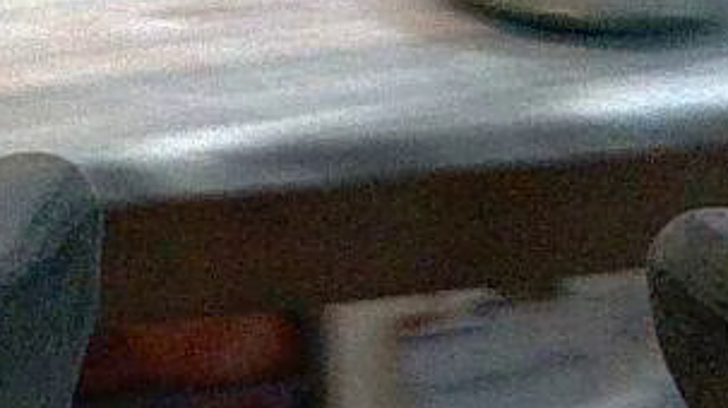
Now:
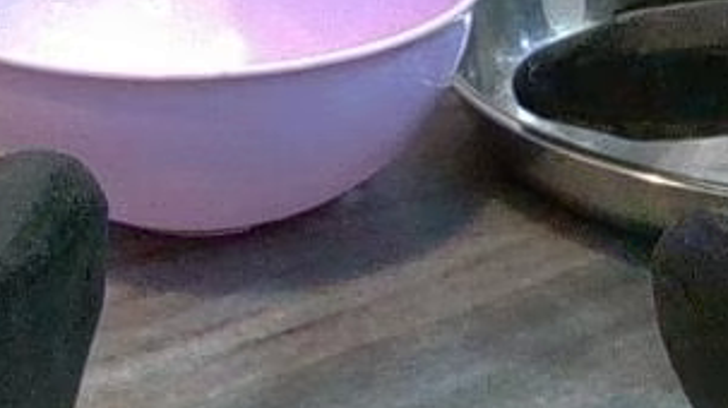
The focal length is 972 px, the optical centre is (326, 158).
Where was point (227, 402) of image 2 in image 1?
[252, 61]
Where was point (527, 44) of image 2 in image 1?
out of view
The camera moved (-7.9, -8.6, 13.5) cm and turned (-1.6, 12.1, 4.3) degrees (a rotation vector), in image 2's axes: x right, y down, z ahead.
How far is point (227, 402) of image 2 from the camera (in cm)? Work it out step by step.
Same point in image 1: (252, 61)
Lens distortion: small
With the camera's turn undone = (252, 61) rotated by (1.6, -12.1, -4.3) degrees = (30, 43)
Shift in y = 43 − 402 = -359 px
Pixels from centre = 43 − 158 = -115 px
Depth = (focal length × move down − pixels from centre × move ahead) ÷ shift = (972 × (-8.6) − (-115) × 13.5) ÷ (-359) = (-8359.2 − (-1552.5)) ÷ (-359) = -6806.7 ÷ (-359) = 19.0 cm
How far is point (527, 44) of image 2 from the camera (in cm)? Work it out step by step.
Same point in image 1: out of view, so can't triangulate
Estimated depth ≈ 29.3 cm
